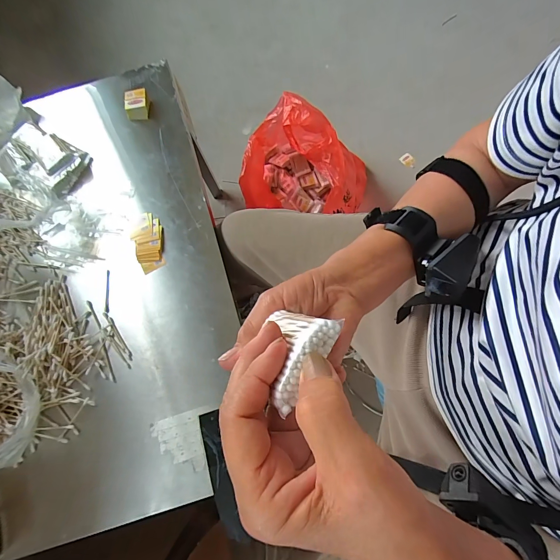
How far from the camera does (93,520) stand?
42.7 cm

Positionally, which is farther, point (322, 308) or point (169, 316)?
point (169, 316)

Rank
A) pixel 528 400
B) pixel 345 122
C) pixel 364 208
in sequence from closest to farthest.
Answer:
pixel 528 400 < pixel 364 208 < pixel 345 122

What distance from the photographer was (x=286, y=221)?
49.9 centimetres

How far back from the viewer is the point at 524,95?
235 millimetres

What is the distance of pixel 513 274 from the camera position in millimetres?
245

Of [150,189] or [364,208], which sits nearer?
[150,189]

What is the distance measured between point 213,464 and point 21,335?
0.36 m

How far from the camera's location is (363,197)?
1.01 meters

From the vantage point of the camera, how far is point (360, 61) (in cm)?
126.0

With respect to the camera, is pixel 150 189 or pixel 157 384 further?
pixel 150 189

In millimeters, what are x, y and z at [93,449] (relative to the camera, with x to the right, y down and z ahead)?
(-268, 243, 460)

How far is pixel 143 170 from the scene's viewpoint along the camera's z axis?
1.876 feet

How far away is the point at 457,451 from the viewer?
0.33 m

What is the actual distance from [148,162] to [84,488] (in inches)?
20.55

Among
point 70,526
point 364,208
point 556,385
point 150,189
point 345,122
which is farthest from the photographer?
point 345,122

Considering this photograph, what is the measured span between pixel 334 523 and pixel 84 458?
1.542 ft

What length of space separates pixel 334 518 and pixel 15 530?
0.56 meters

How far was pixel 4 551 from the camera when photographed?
0.43m

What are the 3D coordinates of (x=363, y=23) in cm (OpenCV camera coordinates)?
(27.4, -84.8, 105.6)

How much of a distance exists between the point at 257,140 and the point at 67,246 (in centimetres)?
58.6

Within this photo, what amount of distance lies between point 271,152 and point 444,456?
0.95 metres

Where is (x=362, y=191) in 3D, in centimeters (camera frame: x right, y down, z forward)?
(25.5, -27.6, 99.5)
